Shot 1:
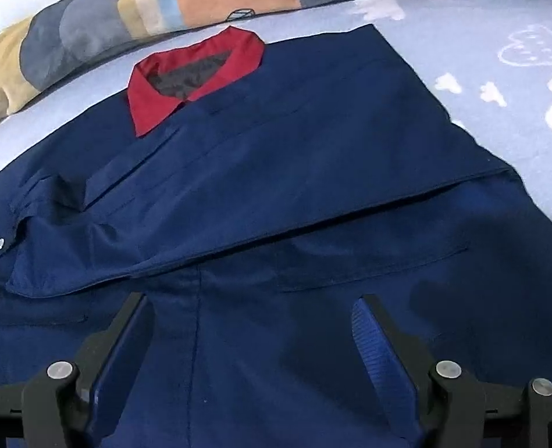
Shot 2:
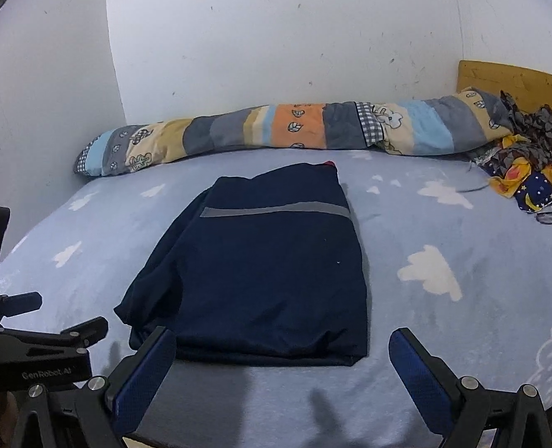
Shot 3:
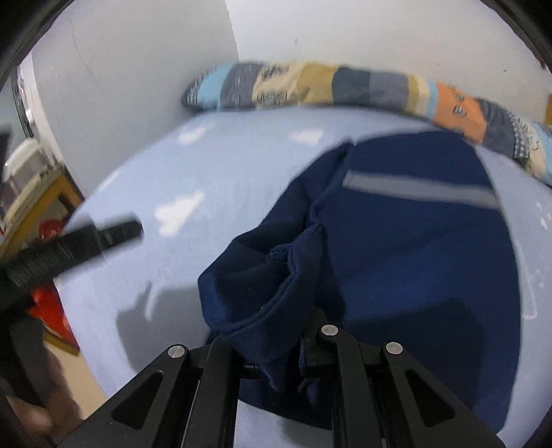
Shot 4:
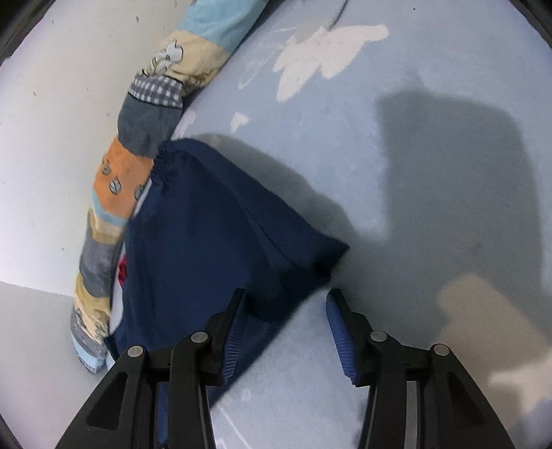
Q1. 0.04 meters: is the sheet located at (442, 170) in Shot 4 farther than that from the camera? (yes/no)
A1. Yes.

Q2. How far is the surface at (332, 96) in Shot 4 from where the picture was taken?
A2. 0.141 meters.

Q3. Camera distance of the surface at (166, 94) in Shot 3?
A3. 0.630 meters.

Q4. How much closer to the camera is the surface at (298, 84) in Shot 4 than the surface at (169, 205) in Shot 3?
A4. 0.141 meters.

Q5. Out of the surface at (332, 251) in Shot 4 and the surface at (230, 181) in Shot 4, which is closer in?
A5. The surface at (332, 251) in Shot 4.

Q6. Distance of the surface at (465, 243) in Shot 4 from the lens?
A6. 0.072 meters.

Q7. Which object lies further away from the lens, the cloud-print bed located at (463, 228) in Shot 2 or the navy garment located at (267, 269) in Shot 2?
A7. The cloud-print bed.

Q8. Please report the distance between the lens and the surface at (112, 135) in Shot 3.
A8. 0.492 meters.

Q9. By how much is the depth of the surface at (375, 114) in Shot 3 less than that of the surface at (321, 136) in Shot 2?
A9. 0.254 meters.

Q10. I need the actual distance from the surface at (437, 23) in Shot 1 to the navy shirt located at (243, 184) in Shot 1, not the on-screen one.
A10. 0.318 meters.

